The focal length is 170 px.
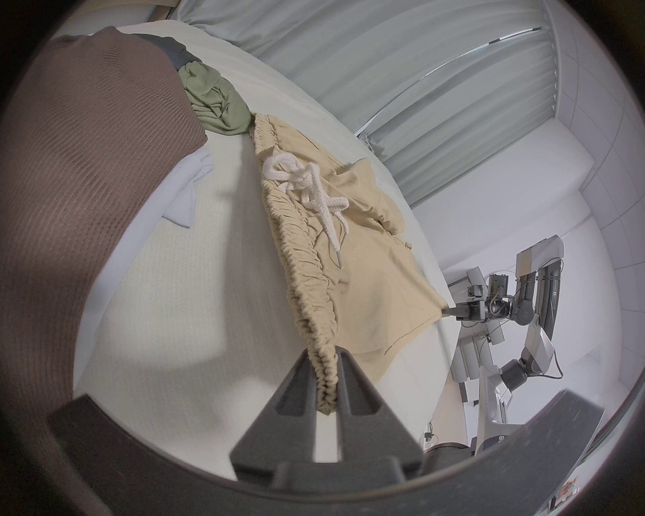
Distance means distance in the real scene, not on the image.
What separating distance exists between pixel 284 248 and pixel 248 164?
5.43 inches

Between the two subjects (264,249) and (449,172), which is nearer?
(264,249)

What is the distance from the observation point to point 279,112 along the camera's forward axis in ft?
0.989

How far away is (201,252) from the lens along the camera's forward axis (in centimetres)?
10.2

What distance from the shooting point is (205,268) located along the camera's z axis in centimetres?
10.0

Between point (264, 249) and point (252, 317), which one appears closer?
point (252, 317)

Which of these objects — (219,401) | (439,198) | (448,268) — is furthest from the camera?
(448,268)

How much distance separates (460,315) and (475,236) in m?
1.890

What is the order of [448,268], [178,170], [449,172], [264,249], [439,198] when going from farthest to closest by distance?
[448,268]
[439,198]
[449,172]
[264,249]
[178,170]

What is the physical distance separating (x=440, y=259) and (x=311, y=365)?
2.293 meters

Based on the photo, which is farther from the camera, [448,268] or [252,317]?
[448,268]

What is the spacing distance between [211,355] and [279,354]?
45 mm

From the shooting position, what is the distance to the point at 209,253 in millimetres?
106

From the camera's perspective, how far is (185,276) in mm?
89

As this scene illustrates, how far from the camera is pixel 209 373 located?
74mm

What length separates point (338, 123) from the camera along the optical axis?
811mm

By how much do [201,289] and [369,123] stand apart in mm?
1503

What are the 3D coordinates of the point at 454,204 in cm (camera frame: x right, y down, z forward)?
(158.5, -64.8, 172.9)

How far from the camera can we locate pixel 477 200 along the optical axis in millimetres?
1548

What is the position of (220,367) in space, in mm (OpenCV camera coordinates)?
(-58, 62, 80)

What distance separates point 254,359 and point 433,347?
1.322ft

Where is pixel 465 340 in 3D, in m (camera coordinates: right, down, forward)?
(1.948, 1.113, 1.812)

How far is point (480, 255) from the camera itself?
6.074 feet
